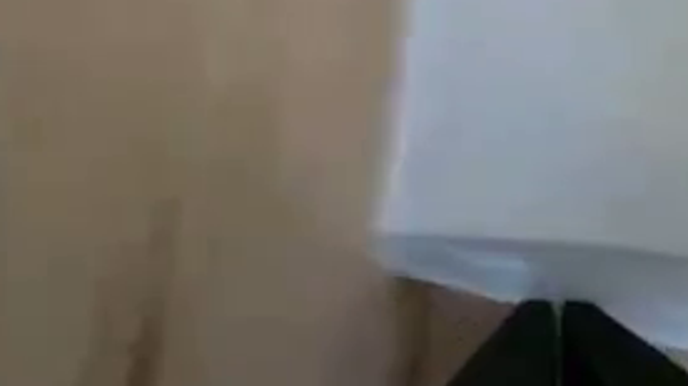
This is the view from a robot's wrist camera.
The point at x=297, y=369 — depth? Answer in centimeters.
10.4 centimetres
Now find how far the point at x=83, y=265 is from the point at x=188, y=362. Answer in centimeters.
1.7 centimetres
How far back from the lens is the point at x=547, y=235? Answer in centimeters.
11.1 centimetres
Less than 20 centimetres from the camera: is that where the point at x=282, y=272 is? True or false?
True
